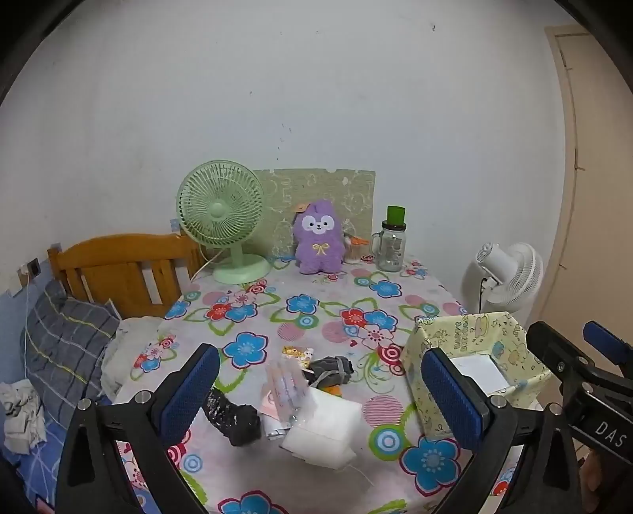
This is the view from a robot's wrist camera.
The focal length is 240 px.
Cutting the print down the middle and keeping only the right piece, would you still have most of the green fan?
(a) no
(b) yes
a
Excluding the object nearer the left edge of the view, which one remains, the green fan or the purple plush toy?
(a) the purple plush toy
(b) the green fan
a
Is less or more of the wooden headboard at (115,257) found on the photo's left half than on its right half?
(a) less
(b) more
b
